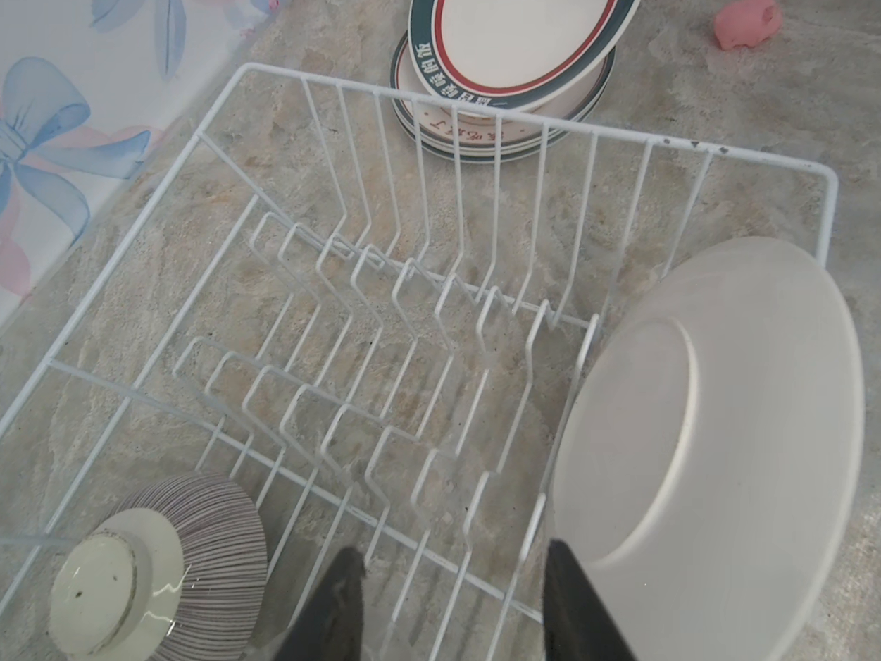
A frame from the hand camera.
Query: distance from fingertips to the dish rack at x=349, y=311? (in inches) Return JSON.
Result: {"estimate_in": 10.6}
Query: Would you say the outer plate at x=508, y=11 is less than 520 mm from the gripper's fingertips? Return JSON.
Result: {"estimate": true}
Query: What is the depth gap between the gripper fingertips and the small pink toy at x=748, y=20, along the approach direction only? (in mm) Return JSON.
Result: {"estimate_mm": 340}
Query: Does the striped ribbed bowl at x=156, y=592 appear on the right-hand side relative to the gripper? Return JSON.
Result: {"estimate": false}
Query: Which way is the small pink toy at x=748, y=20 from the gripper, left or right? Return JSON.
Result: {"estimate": "right"}
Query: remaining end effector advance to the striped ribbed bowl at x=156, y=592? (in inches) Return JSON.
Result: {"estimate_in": 3.3}
